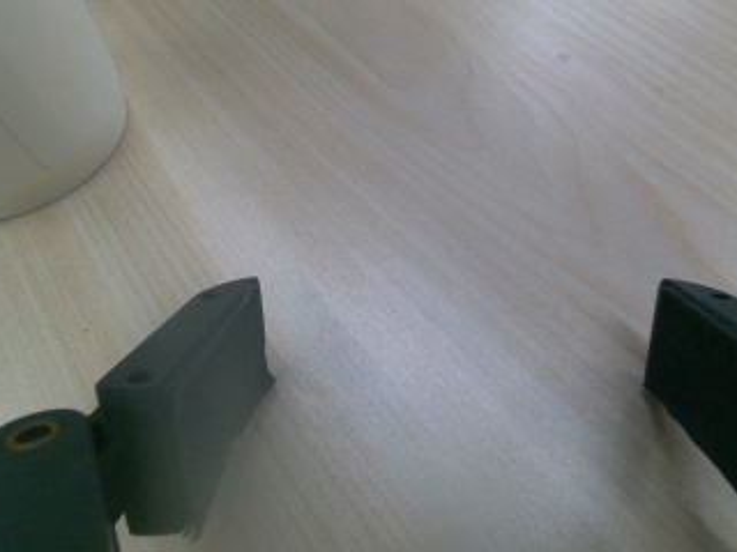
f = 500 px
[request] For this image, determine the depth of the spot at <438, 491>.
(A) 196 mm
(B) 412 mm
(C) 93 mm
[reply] C
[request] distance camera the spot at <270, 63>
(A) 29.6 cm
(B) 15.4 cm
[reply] B
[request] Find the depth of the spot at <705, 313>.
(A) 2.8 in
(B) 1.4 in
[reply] A
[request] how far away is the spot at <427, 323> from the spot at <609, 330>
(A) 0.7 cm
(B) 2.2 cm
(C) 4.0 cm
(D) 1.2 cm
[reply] C
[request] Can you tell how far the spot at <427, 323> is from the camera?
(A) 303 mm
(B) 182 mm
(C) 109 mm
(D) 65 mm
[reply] C
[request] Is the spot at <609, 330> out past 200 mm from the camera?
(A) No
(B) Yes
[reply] A
